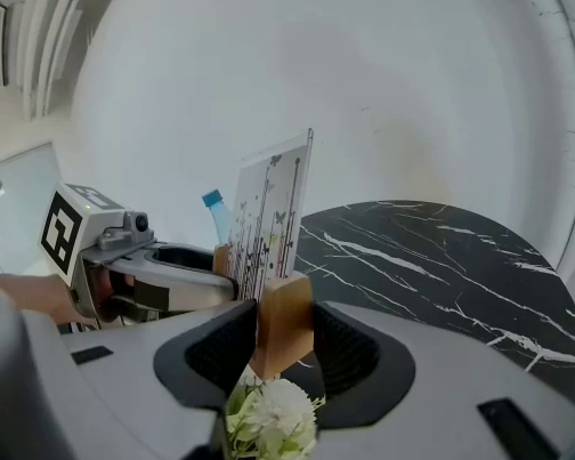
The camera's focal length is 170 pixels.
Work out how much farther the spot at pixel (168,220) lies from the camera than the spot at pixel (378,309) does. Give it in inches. 29.0 in behind.
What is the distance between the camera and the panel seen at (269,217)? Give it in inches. Its depth is about 4.5 in.
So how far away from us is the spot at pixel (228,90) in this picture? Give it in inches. 18.8 in from the camera.
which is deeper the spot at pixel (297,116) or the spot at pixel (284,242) The farther one is the spot at pixel (297,116).
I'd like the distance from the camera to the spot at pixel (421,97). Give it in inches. Approximately 12.7 in.
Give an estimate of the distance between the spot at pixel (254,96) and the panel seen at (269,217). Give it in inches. About 22.2 in, straight-line.
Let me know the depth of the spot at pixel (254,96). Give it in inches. Roughly 18.4 in from the viewpoint.
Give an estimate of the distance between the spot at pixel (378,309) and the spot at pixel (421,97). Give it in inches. I get 21.3 in.
